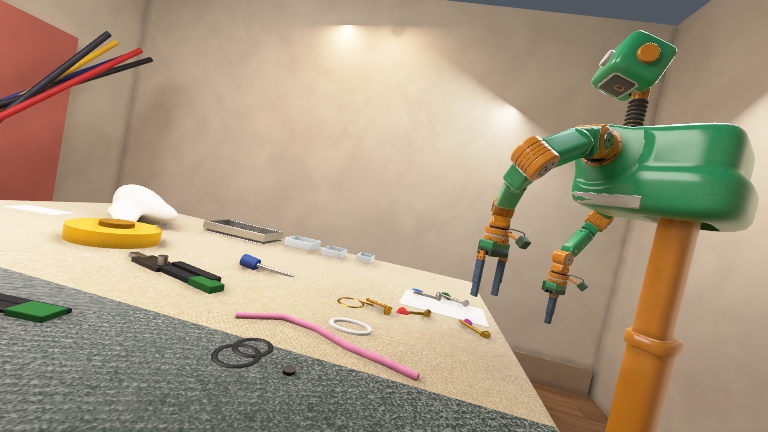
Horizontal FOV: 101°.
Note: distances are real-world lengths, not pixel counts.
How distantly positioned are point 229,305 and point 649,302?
954 millimetres

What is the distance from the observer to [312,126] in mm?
2463

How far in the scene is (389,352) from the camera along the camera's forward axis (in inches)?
24.85

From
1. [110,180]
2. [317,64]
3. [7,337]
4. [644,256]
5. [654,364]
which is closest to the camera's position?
[7,337]

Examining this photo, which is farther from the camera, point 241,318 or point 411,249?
point 411,249

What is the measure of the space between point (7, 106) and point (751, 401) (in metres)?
3.62

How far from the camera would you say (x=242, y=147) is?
255.3 cm

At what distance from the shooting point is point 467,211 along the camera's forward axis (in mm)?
2296

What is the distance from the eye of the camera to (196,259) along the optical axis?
981 mm

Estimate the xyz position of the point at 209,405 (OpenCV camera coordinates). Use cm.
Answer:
(-21.4, 23.2, 38.7)

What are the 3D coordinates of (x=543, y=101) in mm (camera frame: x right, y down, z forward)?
(1117, -802, 2211)

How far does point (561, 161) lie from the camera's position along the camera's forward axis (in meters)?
0.68

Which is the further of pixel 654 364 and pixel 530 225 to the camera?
pixel 530 225

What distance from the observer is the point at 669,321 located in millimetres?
715

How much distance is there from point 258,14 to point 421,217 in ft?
6.79

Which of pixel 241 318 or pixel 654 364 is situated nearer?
pixel 241 318

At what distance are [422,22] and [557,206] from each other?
1.65 m

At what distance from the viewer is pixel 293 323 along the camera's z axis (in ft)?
2.19

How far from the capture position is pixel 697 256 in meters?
1.56

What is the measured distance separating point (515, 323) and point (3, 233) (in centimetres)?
252.2

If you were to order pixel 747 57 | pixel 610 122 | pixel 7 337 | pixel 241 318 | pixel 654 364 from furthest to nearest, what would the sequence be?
pixel 610 122 > pixel 747 57 > pixel 654 364 > pixel 241 318 > pixel 7 337

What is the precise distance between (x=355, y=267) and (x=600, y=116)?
2.01m

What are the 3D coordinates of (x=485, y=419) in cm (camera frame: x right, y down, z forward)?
(15.2, 30.5, 47.3)
